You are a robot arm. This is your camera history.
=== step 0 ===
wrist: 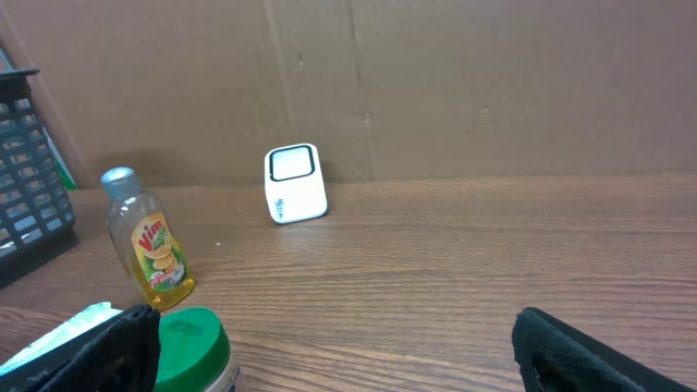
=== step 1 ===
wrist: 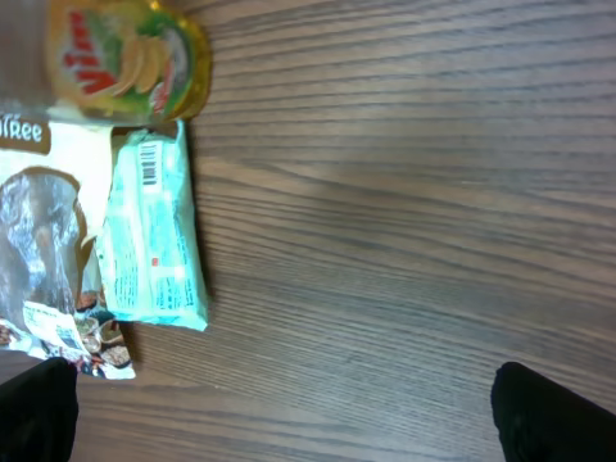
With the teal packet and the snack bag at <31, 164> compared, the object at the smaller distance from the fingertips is the teal packet.
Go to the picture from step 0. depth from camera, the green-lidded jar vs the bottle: closer
